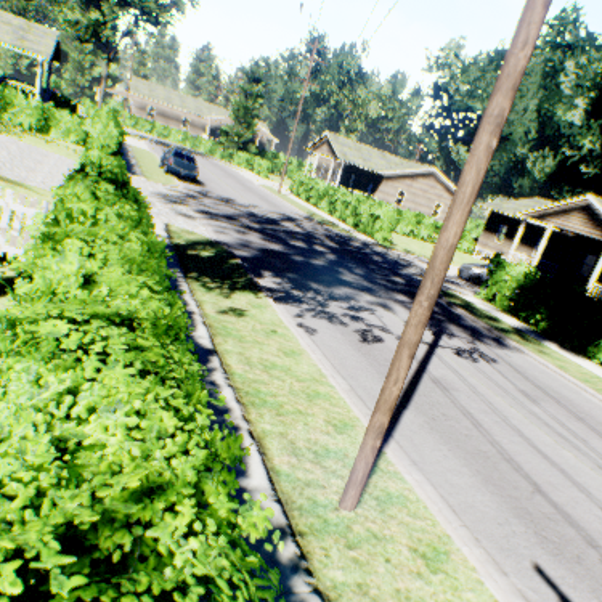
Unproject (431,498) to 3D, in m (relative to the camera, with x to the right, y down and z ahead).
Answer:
(1.76, 2.66, 6.49)

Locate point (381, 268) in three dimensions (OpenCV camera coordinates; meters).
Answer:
(3.81, -1.38, 24.12)

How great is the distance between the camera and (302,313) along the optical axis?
1329 centimetres

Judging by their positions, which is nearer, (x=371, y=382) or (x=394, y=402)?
(x=394, y=402)

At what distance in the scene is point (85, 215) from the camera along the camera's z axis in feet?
21.0

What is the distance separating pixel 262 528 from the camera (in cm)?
231

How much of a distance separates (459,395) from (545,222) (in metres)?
28.2

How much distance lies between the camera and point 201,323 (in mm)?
10208

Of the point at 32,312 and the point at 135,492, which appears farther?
the point at 32,312

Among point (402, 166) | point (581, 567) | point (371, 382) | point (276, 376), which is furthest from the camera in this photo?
point (402, 166)

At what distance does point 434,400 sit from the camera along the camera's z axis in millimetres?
9961

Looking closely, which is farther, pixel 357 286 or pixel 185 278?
pixel 357 286

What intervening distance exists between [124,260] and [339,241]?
78.0 ft

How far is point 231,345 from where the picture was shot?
9.50m

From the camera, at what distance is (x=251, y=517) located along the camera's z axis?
233cm

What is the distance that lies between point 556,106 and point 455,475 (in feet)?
264

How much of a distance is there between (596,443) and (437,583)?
7.25 metres

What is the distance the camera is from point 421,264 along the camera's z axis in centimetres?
3086

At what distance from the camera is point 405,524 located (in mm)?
5611

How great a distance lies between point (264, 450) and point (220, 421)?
2.58 feet

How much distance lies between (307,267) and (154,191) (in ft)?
33.0

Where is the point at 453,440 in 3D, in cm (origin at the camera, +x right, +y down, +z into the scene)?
(263, 241, 840)

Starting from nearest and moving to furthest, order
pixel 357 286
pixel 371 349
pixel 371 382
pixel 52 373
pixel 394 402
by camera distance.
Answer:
1. pixel 52 373
2. pixel 394 402
3. pixel 371 382
4. pixel 371 349
5. pixel 357 286
